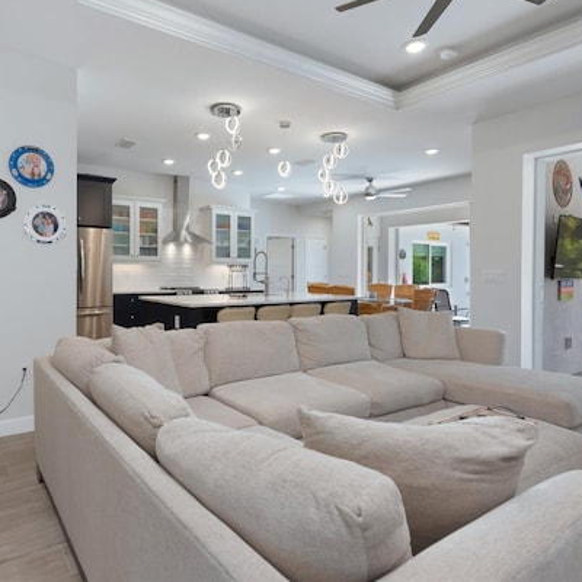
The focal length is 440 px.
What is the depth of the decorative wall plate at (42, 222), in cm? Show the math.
Endpoints: (23, 225), (65, 225)
Actual size ≈ 32.0 cm
Size in the image = 65 − 23 = 42 px
Distance = focal length × actual size ÷ size in the image = 440 × 32.0 ÷ 42 = 335.2 cm
